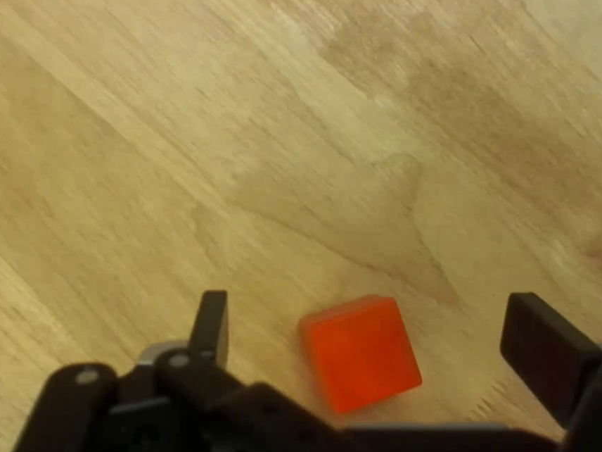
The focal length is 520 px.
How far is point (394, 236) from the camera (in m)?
0.210
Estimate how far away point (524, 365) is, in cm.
14.7
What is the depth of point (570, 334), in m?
0.128
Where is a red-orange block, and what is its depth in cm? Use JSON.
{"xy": [354, 333], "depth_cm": 17.9}
